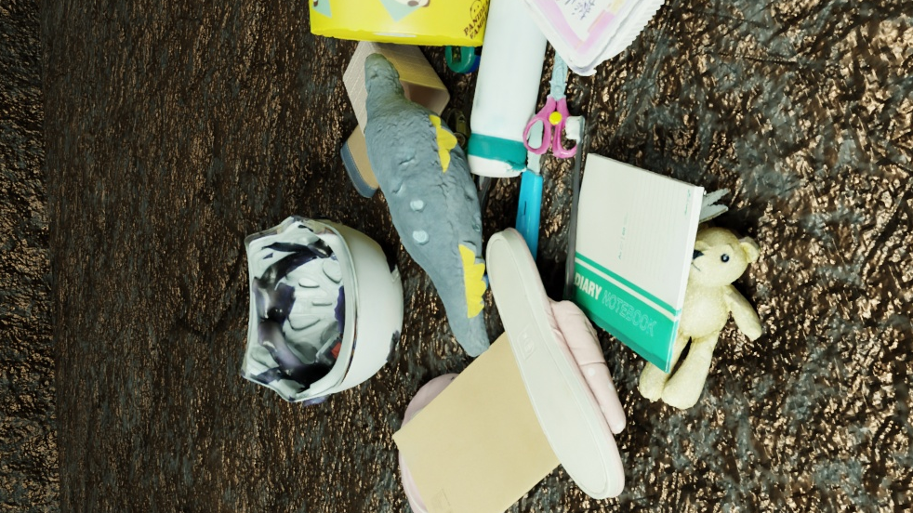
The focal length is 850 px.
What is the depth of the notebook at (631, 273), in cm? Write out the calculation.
Opposite edges: (647, 170), (613, 336)
Actual size across the line of sight ≈ 14.9 cm
Apparent size = √((647 − 613)² + (336 − 170)²) = 169 px
Distance = focal length × actual size ÷ apparent size = 850 × 14.9 ÷ 169 = 74.9 cm
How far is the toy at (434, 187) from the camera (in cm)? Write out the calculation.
Opposite edges: (373, 53), (486, 350)
Actual size across the line of sight ≈ 32.8 cm
Apparent size = √((486 − 373)² + (350 − 53)²) = 318 px
Distance = focal length × actual size ÷ apparent size = 850 × 32.8 ÷ 318 = 87.7 cm
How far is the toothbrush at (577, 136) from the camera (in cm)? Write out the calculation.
Opposite edges: (575, 116), (572, 297)
Actual size across the line of sight ≈ 17.7 cm
Apparent size = √((575 − 572)² + (297 − 116)²) = 181 px
Distance = focal length × actual size ÷ apparent size = 850 × 17.7 ÷ 181 = 83.1 cm
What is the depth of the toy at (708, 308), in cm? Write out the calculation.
Opposite edges: (748, 237), (679, 408)
Actual size across the line of sight ≈ 15.1 cm
Apparent size = √((748 − 679)² + (408 − 237)²) = 184 px
Distance = focal length × actual size ÷ apparent size = 850 × 15.1 ÷ 184 = 69.8 cm
